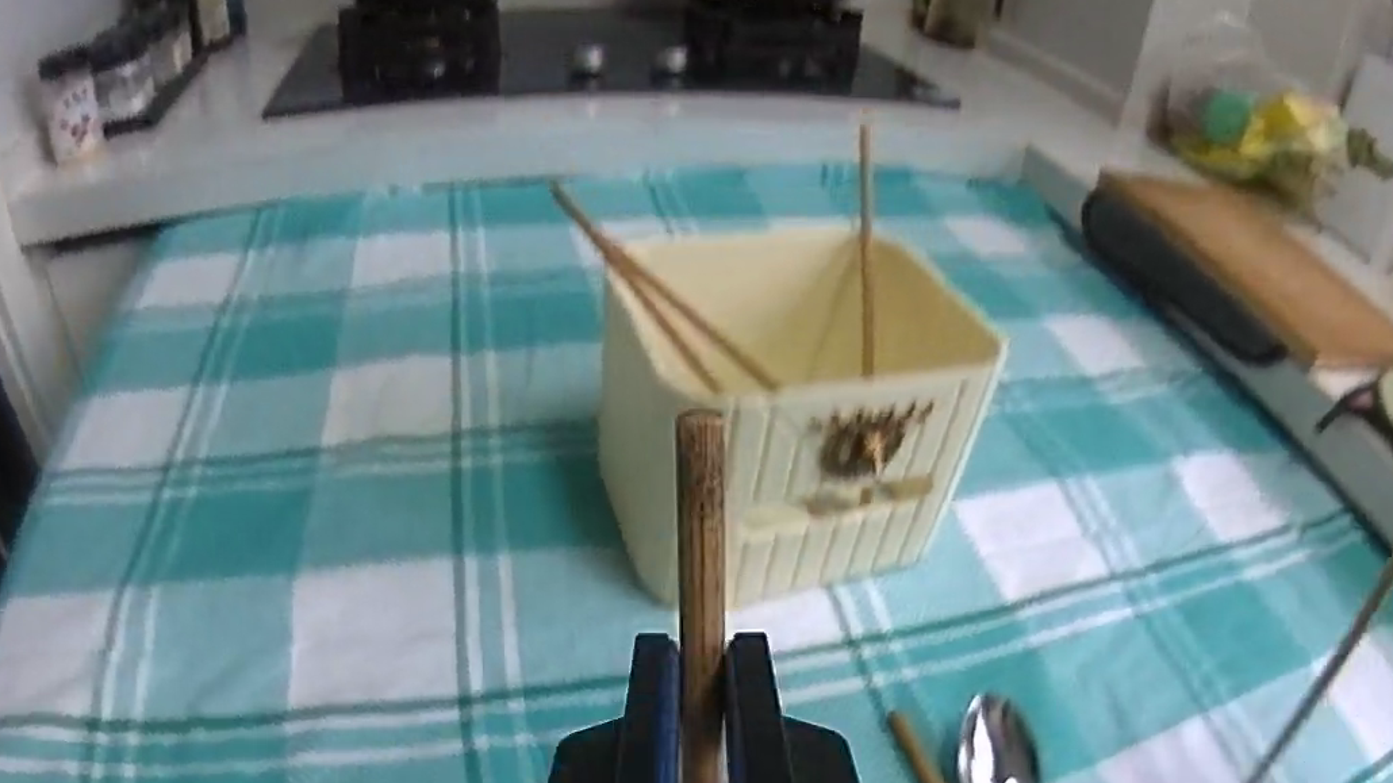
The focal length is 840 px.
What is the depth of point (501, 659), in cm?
35.6
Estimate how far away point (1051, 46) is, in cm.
103.8
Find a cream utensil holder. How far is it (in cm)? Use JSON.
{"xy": [845, 469], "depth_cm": 35.0}
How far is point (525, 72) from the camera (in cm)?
80.8
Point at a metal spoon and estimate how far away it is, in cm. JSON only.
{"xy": [996, 756], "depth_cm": 31.7}
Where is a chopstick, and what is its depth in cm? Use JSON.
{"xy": [649, 292], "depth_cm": 37.8}
